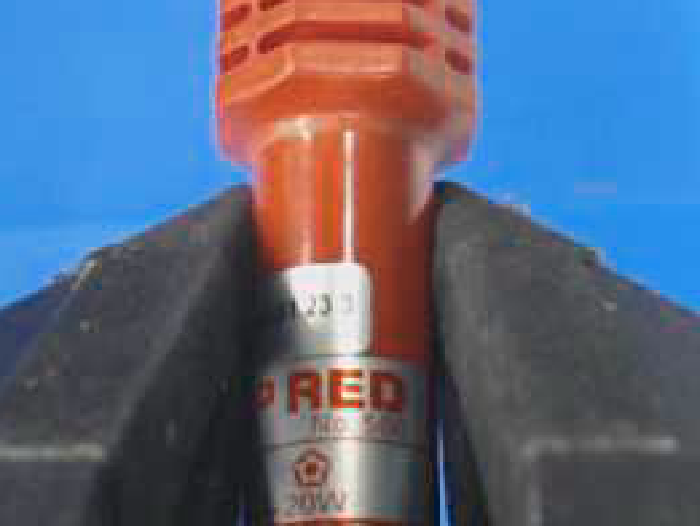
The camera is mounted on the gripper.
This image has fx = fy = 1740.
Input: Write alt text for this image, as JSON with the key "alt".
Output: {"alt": "Close-up of an orange-red tool handle with silver labels between two dark gripper fingers, on a blue background"}
Input: What depth would a depth sensor at the camera report for the soldering iron at (347, 162)?
Output: 14.8 cm.
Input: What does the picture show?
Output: An orange-red tool handle with silver labels sits between two dark gripper fingers, against a bright blue background.
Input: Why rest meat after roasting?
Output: Resting lets the juices settle back through the meat, so less runs out when it's carved.
